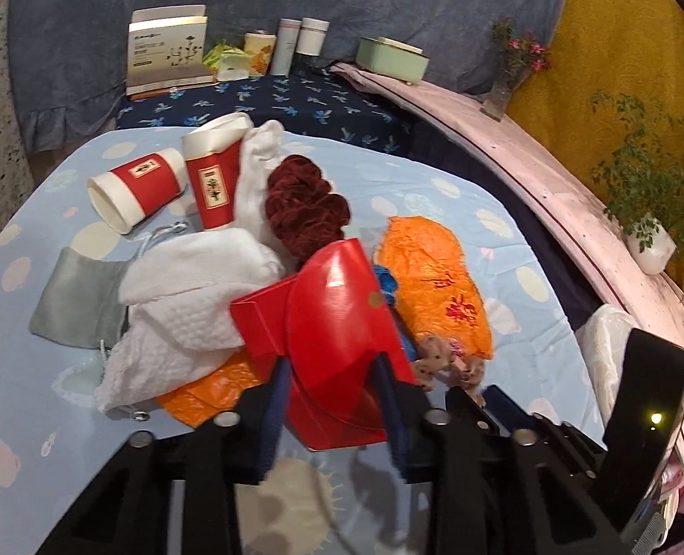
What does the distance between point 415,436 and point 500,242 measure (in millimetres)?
326

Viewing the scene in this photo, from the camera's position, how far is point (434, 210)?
0.333 metres

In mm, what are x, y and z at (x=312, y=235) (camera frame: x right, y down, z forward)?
(-16, -23, 157)

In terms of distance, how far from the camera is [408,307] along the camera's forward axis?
0.662 ft

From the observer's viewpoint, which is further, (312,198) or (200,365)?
(312,198)

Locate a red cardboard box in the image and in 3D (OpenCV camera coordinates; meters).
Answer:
(329,328), at (-0.005, 0.020, 0.117)

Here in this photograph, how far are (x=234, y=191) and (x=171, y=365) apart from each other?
11.2cm

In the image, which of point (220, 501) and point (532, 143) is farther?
point (532, 143)

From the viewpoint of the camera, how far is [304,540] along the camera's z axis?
10.6 centimetres

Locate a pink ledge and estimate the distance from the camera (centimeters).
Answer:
(547,164), 69.4 centimeters

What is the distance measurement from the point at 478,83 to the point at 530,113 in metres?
0.255

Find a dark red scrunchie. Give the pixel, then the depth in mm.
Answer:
[305,203], 165 mm

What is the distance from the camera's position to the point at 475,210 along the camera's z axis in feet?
1.214

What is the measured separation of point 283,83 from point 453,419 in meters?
0.828

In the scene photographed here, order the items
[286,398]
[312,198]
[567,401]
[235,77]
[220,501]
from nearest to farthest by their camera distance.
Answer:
1. [220,501]
2. [286,398]
3. [312,198]
4. [567,401]
5. [235,77]

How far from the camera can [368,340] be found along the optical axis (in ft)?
0.392

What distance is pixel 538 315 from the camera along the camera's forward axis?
26.5 centimetres

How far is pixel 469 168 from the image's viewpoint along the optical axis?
2.172 ft

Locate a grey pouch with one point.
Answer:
(73,304)

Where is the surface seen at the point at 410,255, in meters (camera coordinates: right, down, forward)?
(0.054, -0.018, 0.232)

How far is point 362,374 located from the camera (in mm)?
119
